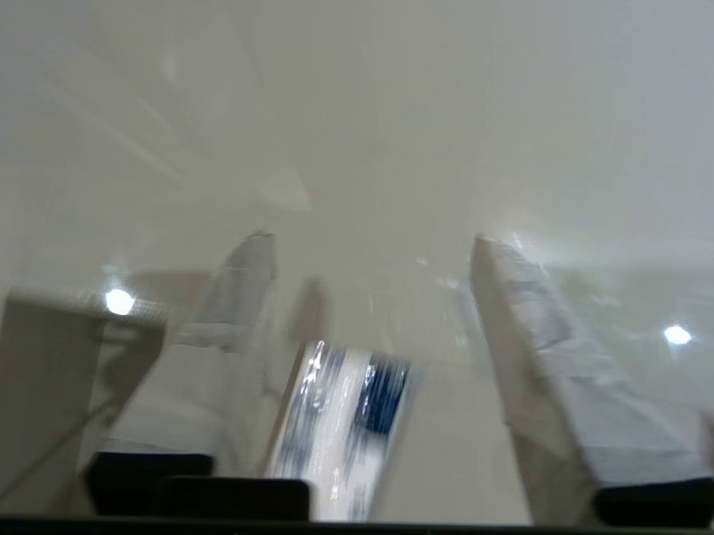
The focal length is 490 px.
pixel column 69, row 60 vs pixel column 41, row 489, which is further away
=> Pixel column 41, row 489.
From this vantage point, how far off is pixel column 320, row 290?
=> Approximately 308 millimetres.
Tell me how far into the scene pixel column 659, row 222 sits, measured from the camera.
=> Approximately 317 millimetres.
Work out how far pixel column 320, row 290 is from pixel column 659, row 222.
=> Approximately 217 millimetres.
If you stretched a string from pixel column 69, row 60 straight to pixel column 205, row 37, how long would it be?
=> Approximately 91 millimetres.
